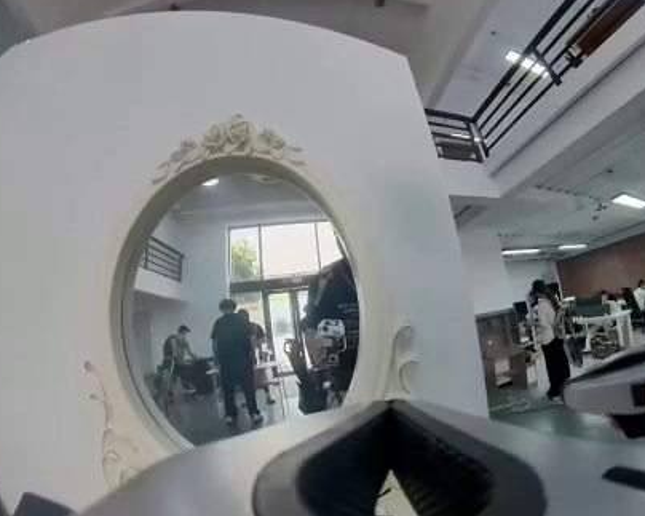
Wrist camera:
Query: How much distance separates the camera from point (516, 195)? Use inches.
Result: approximately 90.2 in
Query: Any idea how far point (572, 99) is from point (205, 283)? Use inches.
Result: approximately 113.8 in
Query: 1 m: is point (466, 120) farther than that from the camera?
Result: yes
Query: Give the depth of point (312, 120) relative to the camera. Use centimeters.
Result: approximately 53.8 cm
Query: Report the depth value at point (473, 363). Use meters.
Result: approximately 0.405 m
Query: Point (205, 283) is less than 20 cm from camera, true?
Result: no
